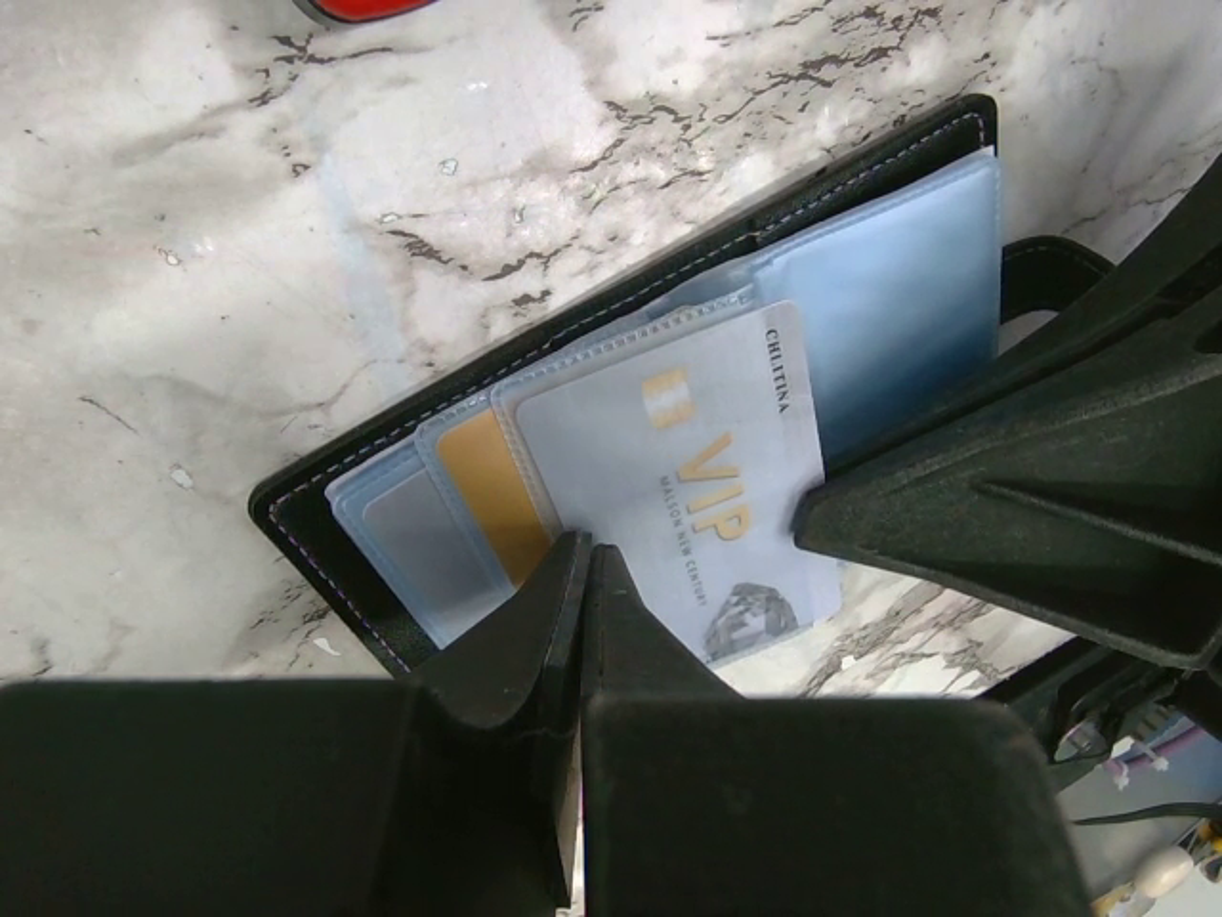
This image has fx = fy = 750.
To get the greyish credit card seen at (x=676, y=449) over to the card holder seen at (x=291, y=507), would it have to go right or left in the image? Left
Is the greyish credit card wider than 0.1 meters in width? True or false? False
